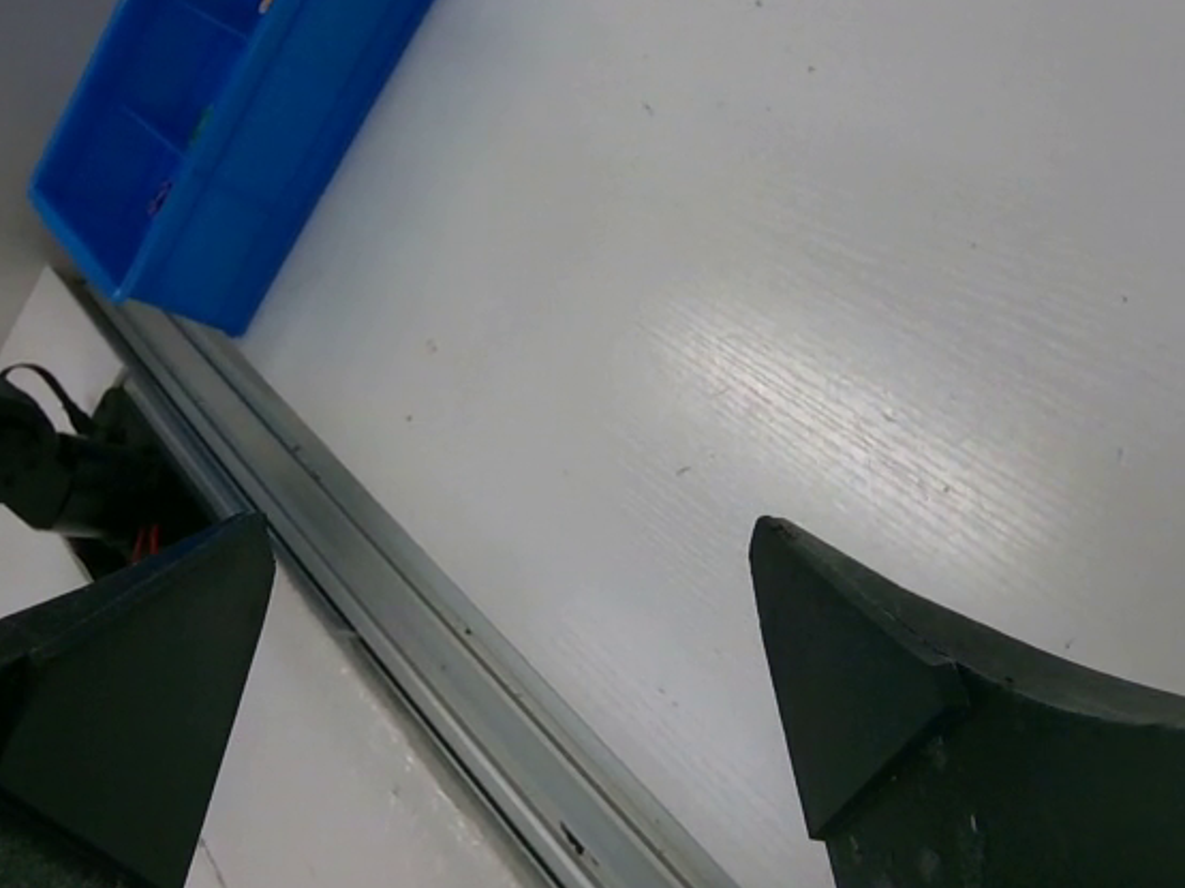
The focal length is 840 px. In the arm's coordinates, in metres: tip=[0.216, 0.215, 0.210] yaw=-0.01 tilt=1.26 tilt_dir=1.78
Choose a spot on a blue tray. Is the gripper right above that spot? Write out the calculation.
Blue tray: pixel (214, 114)
Going straight down, the gripper lands at: (832, 622)
Offset right in the picture ≈ -0.278 m
Offset up in the picture ≈ 0.281 m
Picture right, in the arm's axes = (cos(yaw), sin(yaw)) = (cos(-0.01), sin(-0.01)) = (1.000, -0.010)
Picture up, in the arm's axes = (-sin(yaw), cos(yaw)) = (0.010, 1.000)
Move = offset right × picture right + offset up × picture up = -0.278 × (1.000, -0.010) + 0.281 × (0.010, 1.000) = (-0.275, 0.284) m
New position = tip + move = (0.216, 0.215) + (-0.275, 0.284) = (-0.059, 0.499) m
Length of the move = √((-0.275)² + 0.284²) = 0.395 m
Lined up (within 0.02 m)? 0.395 ≥ 0.02, so no
